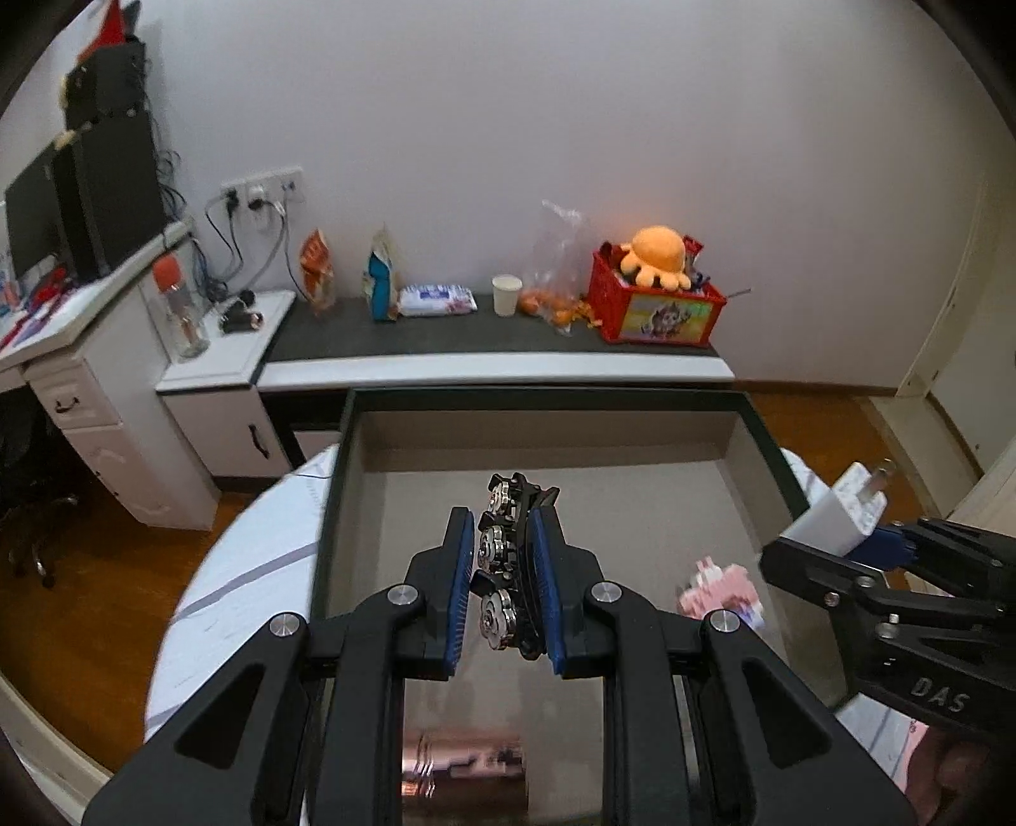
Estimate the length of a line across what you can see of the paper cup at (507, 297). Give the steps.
True span: about 11.0 cm
Edges: (507, 274), (507, 316)
Span in the image = 316 - 274 = 42 px
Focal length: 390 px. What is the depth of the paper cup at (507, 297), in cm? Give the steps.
Depth = focal length * true span / span in the image = 390 * 11.0 / 42 = 102.1 cm
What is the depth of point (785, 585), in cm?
10.9
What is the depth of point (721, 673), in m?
0.052
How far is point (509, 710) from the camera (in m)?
0.156
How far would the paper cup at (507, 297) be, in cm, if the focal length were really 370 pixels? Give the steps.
Depth = focal length * true span / span in the image = 370 * 11.0 / 42 = 96.9 cm
